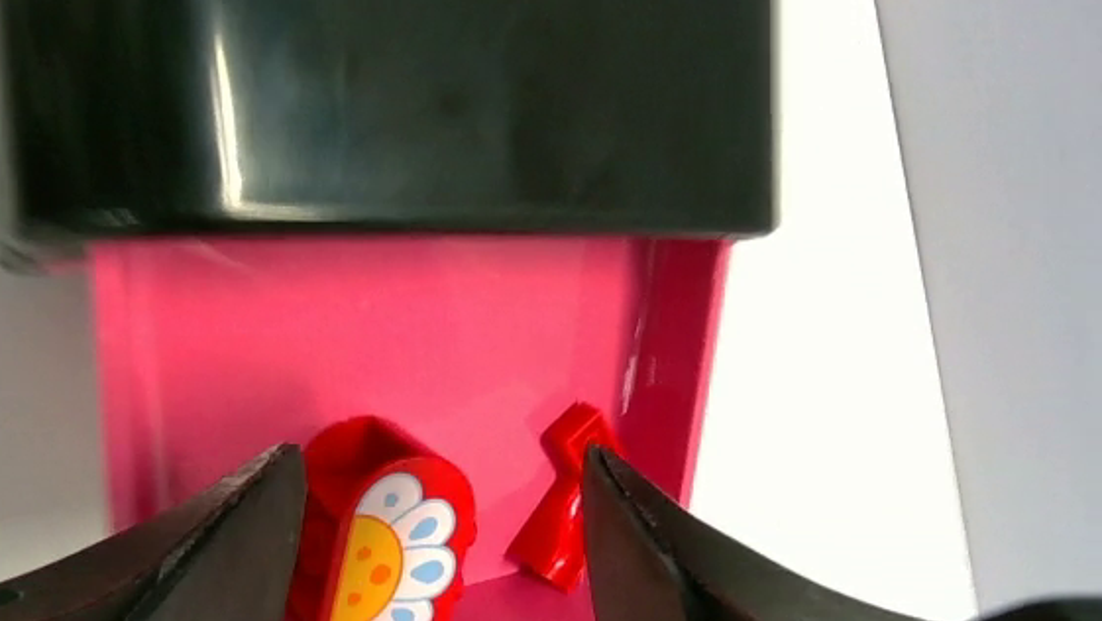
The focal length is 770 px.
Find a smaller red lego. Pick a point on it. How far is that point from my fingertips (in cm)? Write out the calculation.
Where the fingertips would meet: pixel (441, 463), depth ≈ 14.9 cm
Smaller red lego: pixel (556, 506), depth ≈ 24.8 cm
Ahead = object depth - fingertip depth = 24.8 - 14.9 = 9.9 cm
Right of the fingertips ≈ 3.3 cm
Down from the fingertips ≈ 2.5 cm
Total distance = √(ahead² + right² + down²) = √(9.9² + 3.3² + 2.5²) = 10.7 cm
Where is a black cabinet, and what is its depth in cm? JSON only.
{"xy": [378, 54], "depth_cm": 14.0}
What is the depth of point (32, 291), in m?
0.273
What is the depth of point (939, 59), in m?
0.515
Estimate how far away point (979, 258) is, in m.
0.551
